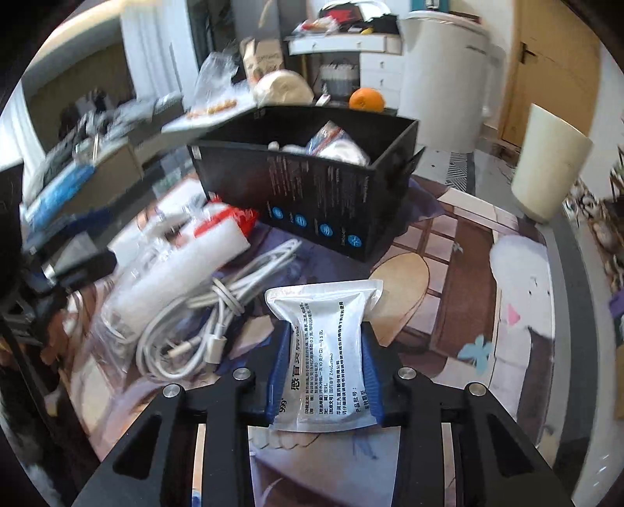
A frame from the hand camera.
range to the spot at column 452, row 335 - 5.1 inches
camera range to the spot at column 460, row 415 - 2.4 inches
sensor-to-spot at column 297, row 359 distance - 4.5 inches
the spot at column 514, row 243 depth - 6.8 inches
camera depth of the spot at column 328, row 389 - 4.2 inches
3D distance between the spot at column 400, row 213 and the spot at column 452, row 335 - 4.5 inches
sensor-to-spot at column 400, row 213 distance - 7.9 inches
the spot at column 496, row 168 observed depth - 10.7 inches
